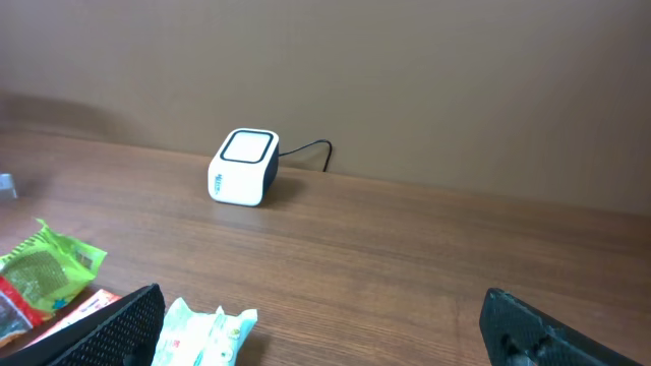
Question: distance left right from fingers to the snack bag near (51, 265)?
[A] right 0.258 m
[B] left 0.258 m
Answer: B

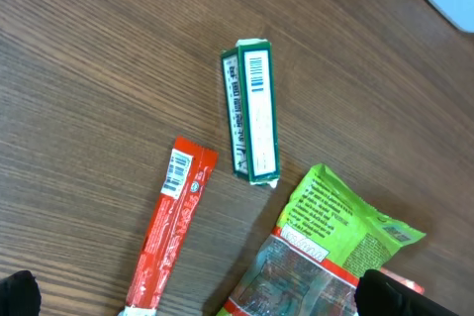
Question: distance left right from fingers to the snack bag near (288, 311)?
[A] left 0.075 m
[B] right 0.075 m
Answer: B

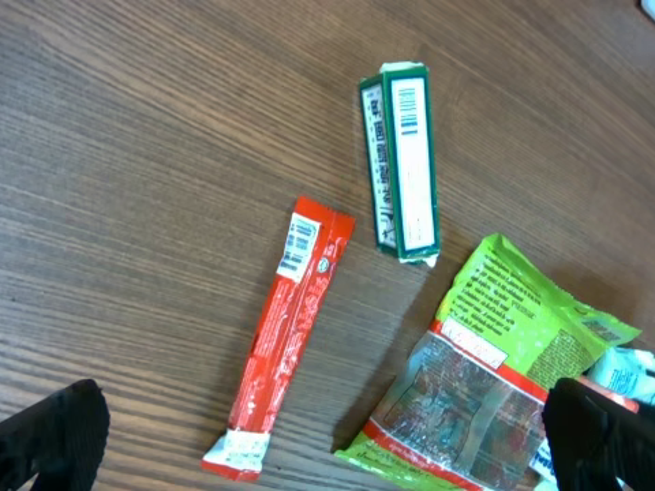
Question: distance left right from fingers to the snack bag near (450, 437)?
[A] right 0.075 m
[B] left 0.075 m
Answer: A

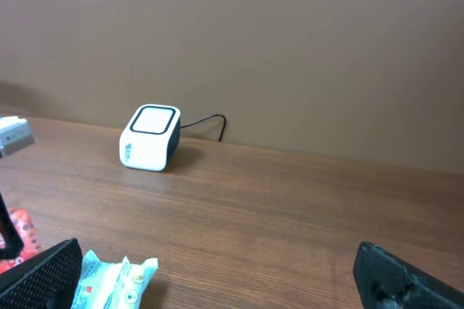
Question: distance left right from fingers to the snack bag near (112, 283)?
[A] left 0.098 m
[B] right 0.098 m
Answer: A

